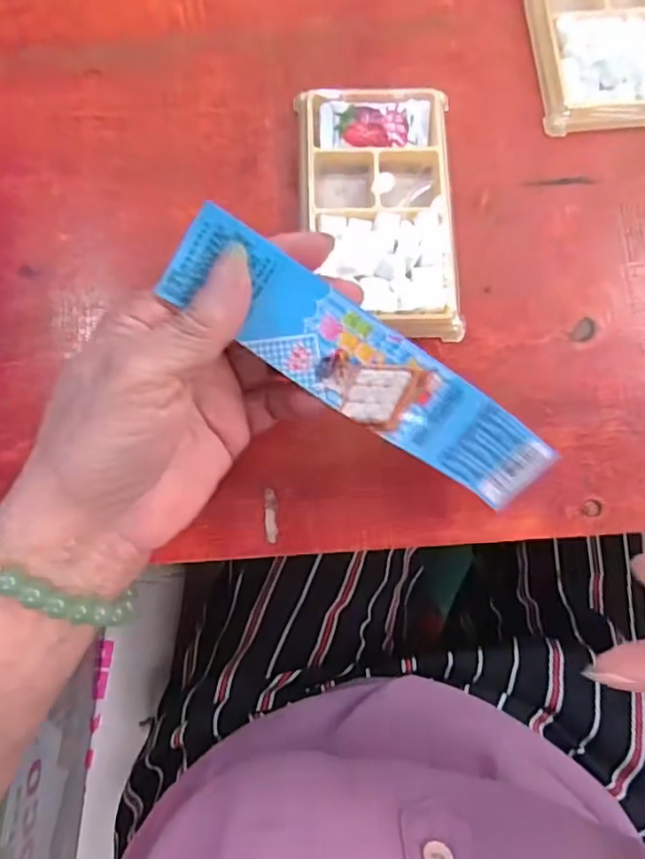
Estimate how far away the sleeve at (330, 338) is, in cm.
23.5
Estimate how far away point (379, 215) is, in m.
0.30
